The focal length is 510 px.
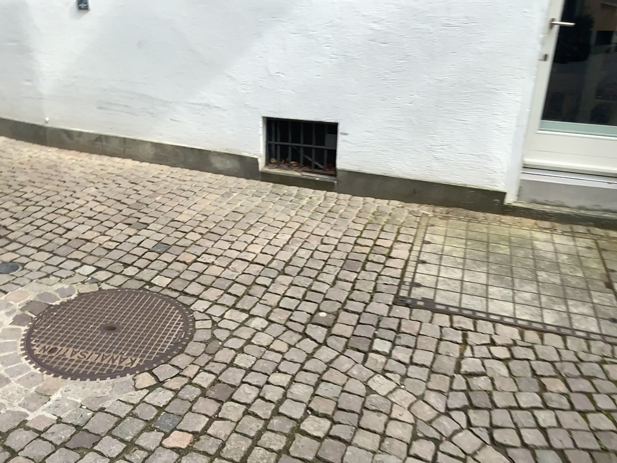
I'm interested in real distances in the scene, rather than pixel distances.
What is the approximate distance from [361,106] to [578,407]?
2.37 meters

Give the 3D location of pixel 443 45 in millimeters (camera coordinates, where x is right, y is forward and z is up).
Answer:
(912, 3340, 1209)

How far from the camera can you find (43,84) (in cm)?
450

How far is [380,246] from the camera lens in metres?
3.19

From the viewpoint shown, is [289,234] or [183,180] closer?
[289,234]

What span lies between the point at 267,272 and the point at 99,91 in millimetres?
2511

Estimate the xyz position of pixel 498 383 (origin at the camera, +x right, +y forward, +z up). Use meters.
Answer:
(0.81, 2.13, -0.63)

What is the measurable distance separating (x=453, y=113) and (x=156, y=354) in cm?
246

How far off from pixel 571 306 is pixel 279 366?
1537mm

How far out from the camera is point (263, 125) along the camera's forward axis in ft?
13.0

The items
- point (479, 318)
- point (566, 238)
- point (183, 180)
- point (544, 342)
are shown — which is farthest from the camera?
point (183, 180)

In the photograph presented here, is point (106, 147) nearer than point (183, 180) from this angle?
No

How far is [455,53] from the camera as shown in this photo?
333 centimetres

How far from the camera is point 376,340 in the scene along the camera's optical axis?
7.85ft

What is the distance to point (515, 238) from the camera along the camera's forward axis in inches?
129

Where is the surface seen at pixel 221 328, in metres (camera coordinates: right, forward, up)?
(-0.39, 2.44, -0.46)

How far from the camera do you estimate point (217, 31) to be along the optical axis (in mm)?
3805

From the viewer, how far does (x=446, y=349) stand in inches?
91.7

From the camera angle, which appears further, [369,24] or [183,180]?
[183,180]

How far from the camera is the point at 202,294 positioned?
2711mm

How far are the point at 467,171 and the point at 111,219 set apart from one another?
2.45 meters

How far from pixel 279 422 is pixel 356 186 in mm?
2289

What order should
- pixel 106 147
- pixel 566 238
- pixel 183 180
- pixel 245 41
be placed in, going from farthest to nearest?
pixel 106 147, pixel 183 180, pixel 245 41, pixel 566 238
